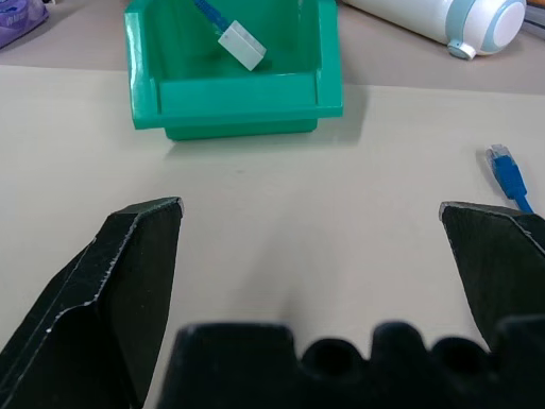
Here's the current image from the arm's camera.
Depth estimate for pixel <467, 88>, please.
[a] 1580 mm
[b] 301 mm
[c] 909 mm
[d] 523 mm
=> b
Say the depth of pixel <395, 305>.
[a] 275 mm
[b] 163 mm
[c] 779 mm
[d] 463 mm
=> b
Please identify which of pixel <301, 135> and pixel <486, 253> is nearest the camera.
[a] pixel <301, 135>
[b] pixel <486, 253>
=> b
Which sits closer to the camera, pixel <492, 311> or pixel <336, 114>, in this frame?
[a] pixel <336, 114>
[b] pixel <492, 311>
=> b
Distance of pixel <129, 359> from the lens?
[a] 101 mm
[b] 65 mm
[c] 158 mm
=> b
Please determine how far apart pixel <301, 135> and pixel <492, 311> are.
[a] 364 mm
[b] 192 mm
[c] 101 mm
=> b
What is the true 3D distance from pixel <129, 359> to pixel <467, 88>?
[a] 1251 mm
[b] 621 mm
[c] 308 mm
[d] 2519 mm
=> c
